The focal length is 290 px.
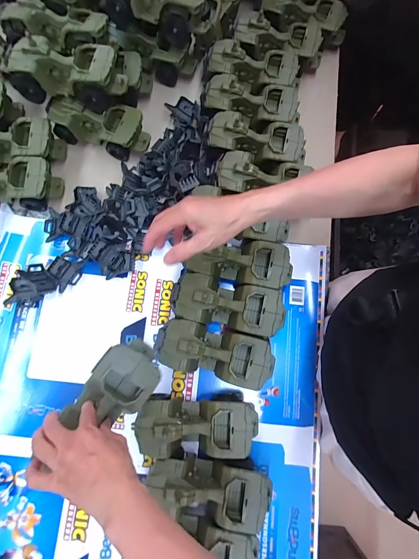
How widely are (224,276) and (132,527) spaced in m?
0.359

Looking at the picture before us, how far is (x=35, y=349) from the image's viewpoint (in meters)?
0.519

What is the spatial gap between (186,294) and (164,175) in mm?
234

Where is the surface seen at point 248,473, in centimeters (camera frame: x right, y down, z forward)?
(5.7, 28.4, 42.5)

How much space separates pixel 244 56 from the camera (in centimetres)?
54.7

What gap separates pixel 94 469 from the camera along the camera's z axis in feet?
0.964

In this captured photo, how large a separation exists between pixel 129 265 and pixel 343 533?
48.60 inches

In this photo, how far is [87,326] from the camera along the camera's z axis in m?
0.527

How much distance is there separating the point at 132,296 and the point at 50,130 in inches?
13.48

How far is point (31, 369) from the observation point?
511 mm

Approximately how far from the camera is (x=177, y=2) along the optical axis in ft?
1.604

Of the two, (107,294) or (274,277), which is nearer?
(274,277)

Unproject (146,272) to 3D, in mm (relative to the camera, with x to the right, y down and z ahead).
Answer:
(-118, -13, 545)

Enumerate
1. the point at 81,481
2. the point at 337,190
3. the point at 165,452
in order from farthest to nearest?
1. the point at 165,452
2. the point at 337,190
3. the point at 81,481

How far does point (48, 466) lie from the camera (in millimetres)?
313

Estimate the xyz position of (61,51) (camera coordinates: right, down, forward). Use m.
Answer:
(-0.264, -0.405, 0.516)

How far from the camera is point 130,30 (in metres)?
0.556

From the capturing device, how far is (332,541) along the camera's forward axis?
97.0 cm

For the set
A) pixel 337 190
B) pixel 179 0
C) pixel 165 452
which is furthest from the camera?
pixel 179 0

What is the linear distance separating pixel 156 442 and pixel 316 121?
0.900m

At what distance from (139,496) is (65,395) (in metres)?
0.283

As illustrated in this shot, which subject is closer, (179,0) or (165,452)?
(165,452)

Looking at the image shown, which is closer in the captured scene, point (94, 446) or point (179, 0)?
point (94, 446)
